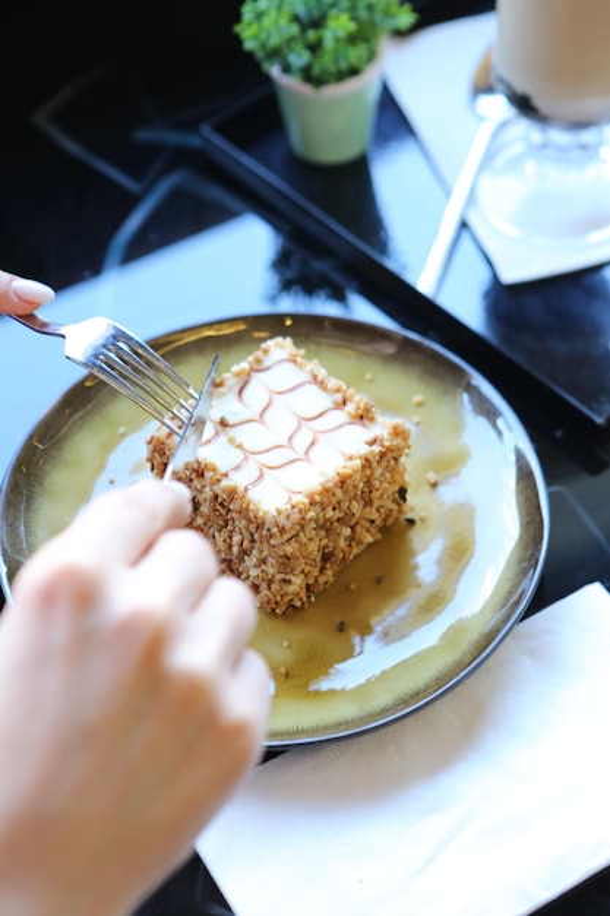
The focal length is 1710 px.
grip width for the white frosting topping located at (280, 429) ... 0.059 metres.
lens-to-white frosting topping located at (280, 429) distance ... 0.627 metres.
real distance the silver fork located at (123, 366) to the slice of cake located at (291, 473) ... 0.072 metres.
